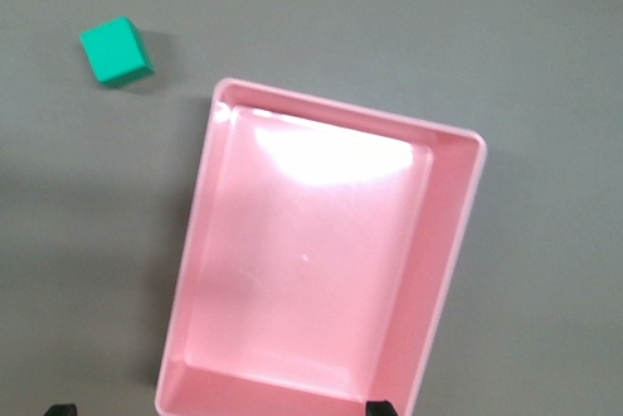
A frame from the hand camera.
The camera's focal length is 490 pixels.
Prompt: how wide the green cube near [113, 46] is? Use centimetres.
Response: 5.3 cm

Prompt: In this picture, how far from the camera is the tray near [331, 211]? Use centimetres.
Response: 53.1 cm

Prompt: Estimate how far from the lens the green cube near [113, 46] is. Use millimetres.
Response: 464 mm

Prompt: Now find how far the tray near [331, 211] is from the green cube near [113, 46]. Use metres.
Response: 0.276 m

